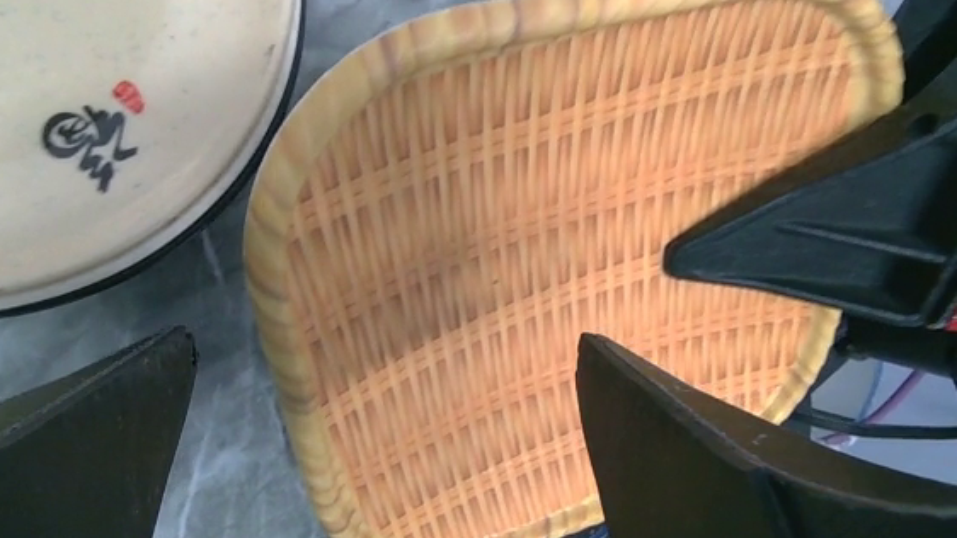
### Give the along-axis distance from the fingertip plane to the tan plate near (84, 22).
0.054 m

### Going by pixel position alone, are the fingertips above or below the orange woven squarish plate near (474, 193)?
below

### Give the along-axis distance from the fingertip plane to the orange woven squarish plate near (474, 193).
0.050 m

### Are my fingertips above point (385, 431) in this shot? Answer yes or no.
yes

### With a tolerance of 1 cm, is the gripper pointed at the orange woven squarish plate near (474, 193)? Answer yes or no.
no

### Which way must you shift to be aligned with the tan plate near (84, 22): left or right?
left

